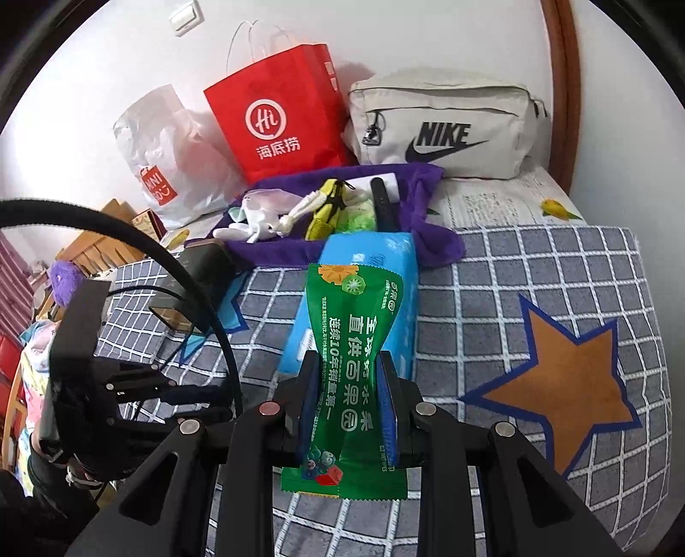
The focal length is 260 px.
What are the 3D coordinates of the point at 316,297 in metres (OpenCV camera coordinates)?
(-0.016, 0.003, 0.131)

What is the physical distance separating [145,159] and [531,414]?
0.724 meters

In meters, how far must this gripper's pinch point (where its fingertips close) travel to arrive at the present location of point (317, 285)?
0.043

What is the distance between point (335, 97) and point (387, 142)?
0.149 metres

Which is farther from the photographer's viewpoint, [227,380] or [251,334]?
[251,334]

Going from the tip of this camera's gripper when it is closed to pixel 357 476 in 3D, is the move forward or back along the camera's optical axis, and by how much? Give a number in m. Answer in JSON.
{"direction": "back", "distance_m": 0.041}

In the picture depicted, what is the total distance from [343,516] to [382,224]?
1.043ft

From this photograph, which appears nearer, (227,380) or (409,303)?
(409,303)

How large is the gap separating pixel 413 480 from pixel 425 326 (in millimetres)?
140

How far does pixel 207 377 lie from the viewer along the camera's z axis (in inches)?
10.09

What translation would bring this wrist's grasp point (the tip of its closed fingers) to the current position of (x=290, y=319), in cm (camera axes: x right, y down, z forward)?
(-6.6, -0.6, 15.9)

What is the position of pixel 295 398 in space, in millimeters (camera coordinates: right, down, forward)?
(-18, 36, 83)

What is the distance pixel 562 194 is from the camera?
0.324 m

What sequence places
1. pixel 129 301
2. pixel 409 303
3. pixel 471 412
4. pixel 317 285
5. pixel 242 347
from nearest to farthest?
pixel 317 285 < pixel 471 412 < pixel 409 303 < pixel 242 347 < pixel 129 301

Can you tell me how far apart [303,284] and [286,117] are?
0.318m

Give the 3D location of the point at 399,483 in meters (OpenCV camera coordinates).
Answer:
(0.021, 0.078, 0.085)

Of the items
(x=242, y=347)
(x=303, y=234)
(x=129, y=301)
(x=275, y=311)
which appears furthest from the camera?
(x=129, y=301)

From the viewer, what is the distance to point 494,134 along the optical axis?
0.328m

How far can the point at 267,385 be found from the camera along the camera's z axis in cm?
23.7

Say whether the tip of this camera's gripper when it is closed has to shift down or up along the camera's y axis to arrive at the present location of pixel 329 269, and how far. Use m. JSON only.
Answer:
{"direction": "up", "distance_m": 0.048}

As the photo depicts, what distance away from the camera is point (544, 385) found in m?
0.169

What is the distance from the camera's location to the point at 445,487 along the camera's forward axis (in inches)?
1.80

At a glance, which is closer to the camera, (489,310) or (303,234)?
(489,310)

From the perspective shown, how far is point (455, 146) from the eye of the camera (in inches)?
14.05

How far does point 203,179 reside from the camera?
466 mm

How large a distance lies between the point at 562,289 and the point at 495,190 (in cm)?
21.3

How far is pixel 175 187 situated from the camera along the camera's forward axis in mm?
442
